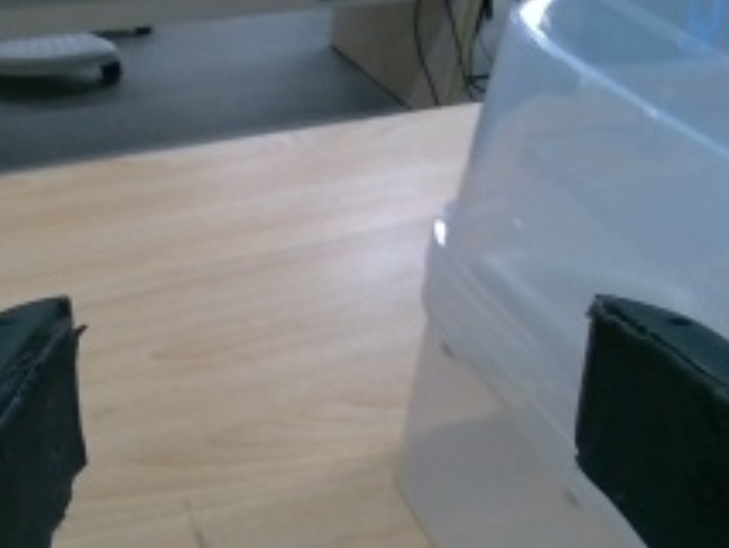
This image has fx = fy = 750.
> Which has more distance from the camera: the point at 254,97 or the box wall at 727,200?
The point at 254,97, by depth.
